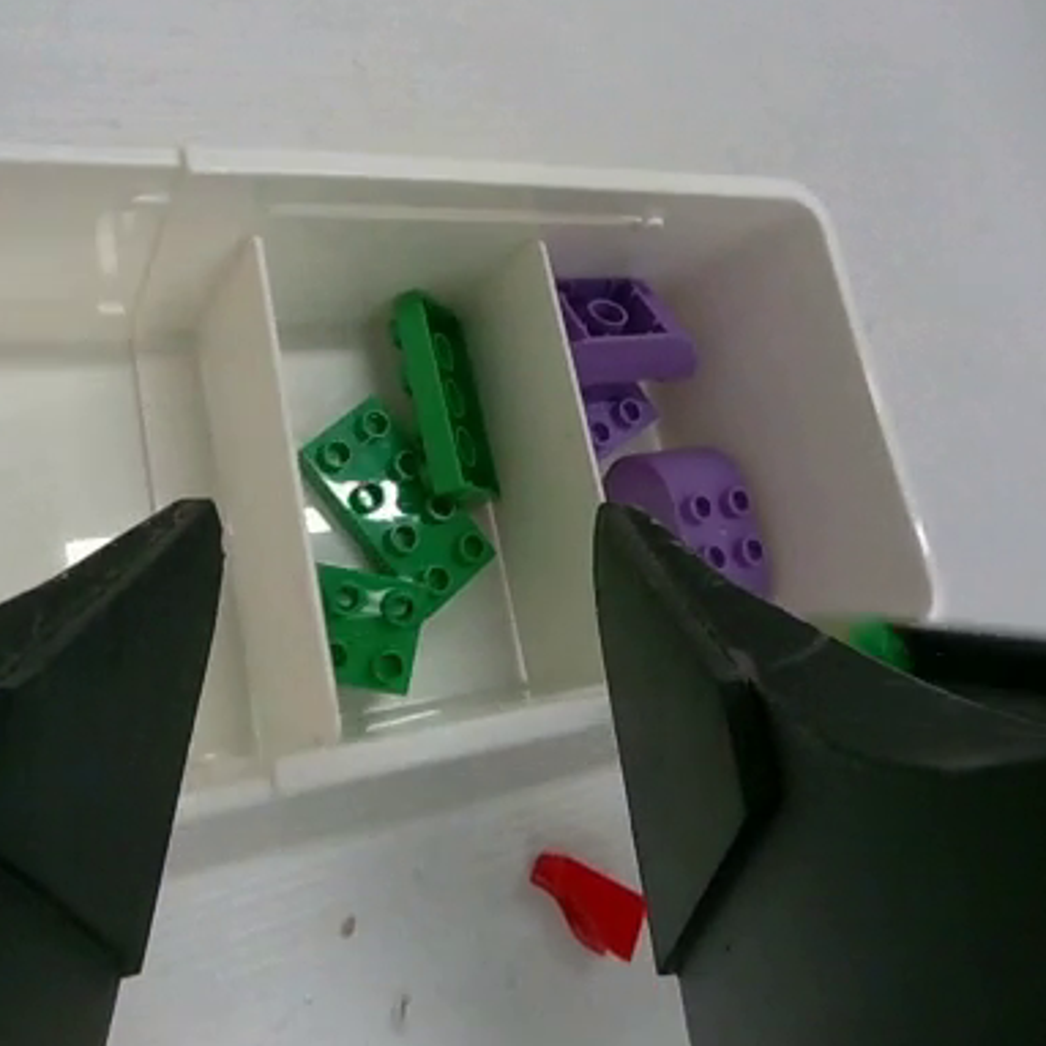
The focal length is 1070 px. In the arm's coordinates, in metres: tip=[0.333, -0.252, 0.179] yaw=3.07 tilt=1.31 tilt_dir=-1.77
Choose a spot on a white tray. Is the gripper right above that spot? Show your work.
White tray: at (118, 331)
Spot straight below the gripper: (178, 689)
Offset right in the picture ~ -0.029 m
Offset up in the picture ~ 0.098 m
Picture right, in the arm's axes = (cos(yaw), sin(yaw)) = (cos(3.07), sin(3.07)) = (-0.997, 0.072)
Picture up, in the arm's axes = (-sin(yaw), cos(yaw)) = (-0.072, -0.997)
Move = offset right * picture right + offset up * picture up = -0.029 * (-0.997, 0.072) + 0.098 * (-0.072, -0.997) = (0.022, -0.100) m
New position = tip + move = (0.333, -0.252) + (0.022, -0.100) = (0.355, -0.352) m
Distance to move = sqrt(0.022**2 + (-0.100)**2) = 0.102 m
Lined up (within 0.02 m)? 0.102 >= 0.02, so no
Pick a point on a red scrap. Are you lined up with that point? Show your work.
Red scrap: at (604, 913)
Spot straight below the gripper: (178, 689)
Offset right in the picture ~ 0.128 m
Offset up in the picture ~ -0.059 m
Picture right, in the arm's axes = (cos(yaw), sin(yaw)) = (cos(3.07), sin(3.07)) = (-0.997, 0.072)
Picture up, in the arm's axes = (-sin(yaw), cos(yaw)) = (-0.072, -0.997)
Move = offset right * picture right + offset up * picture up = 0.128 * (-0.997, 0.072) + (-0.059) * (-0.072, -0.997) = (-0.123, 0.068) m
New position = tip + move = (0.333, -0.252) + (-0.123, 0.068) = (0.210, -0.184) m
Distance to move = sqrt((-0.123)**2 + 0.068**2) = 0.141 m
Lined up (within 0.02 m)? 0.141 >= 0.02, so no
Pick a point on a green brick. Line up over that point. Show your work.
Green brick: at (441, 386)
Spot straight below the gripper: (178, 689)
Offset right in the picture ~ 0.066 m
Offset up in the picture ~ 0.091 m
Picture right, in the arm's axes = (cos(yaw), sin(yaw)) = (cos(3.07), sin(3.07)) = (-0.997, 0.072)
Picture up, in the arm's axes = (-sin(yaw), cos(yaw)) = (-0.072, -0.997)
Move = offset right * picture right + offset up * picture up = 0.066 * (-0.997, 0.072) + 0.091 * (-0.072, -0.997) = (-0.072, -0.086) m
New position = tip + move = (0.333, -0.252) + (-0.072, -0.086) = (0.261, -0.338) m
Distance to move = sqrt((-0.072)**2 + (-0.086)**2) = 0.112 m
Already lined up (within 0.02 m)? 0.112 >= 0.02, so no
